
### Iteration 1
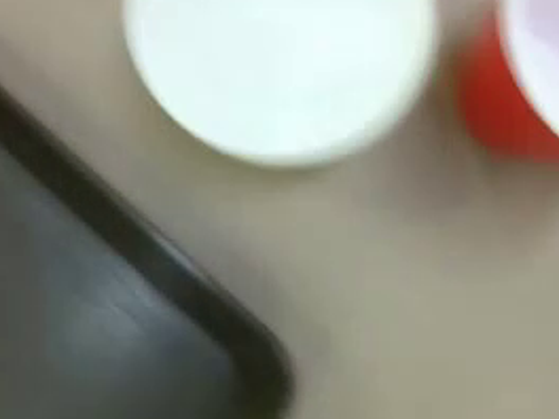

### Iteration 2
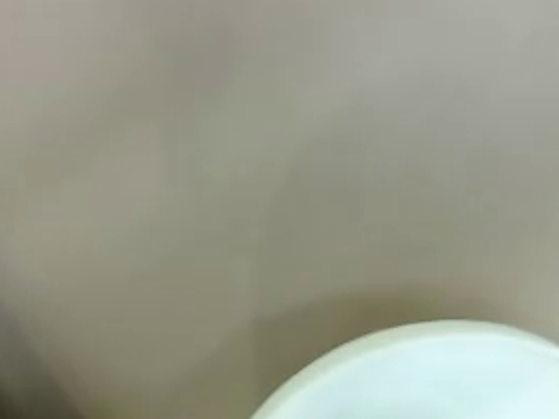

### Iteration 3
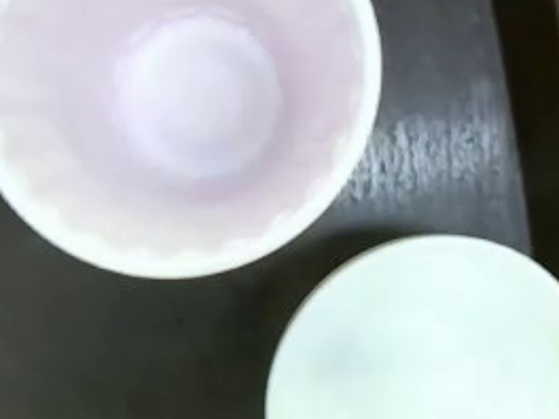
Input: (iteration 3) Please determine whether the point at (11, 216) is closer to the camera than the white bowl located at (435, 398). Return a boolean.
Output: false
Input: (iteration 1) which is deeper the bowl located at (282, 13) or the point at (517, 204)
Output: That would be the point at (517, 204).
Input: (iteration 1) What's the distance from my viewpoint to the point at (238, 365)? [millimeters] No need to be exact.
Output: Close to 317 millimeters.
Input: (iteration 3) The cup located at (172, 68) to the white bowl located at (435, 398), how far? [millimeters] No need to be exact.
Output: Just about 149 millimeters.
